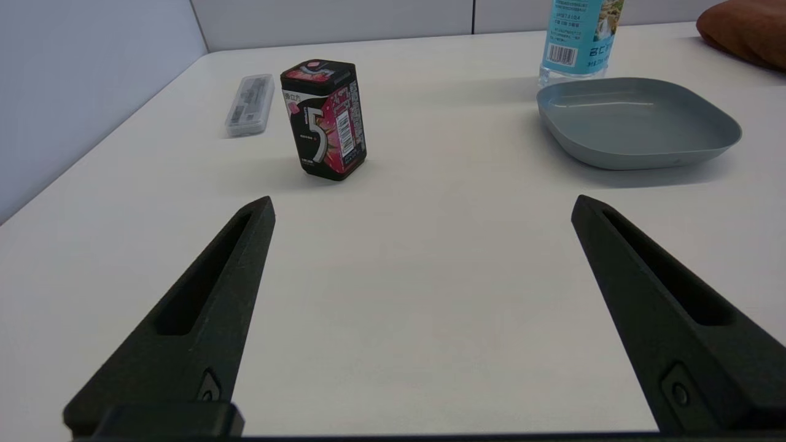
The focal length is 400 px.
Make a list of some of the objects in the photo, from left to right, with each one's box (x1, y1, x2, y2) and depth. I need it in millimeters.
- clear plastic case: [225, 74, 274, 137], 395 mm
- black gum box: [281, 60, 367, 180], 268 mm
- gray plastic tray: [537, 78, 742, 169], 350 mm
- blue labeled bottle: [539, 0, 625, 87], 374 mm

